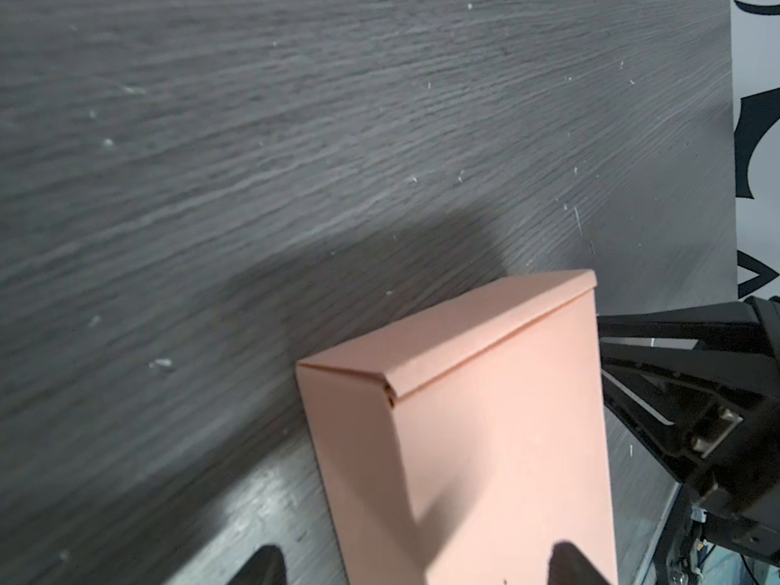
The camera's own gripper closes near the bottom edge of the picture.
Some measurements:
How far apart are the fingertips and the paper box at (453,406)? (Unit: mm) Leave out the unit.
37

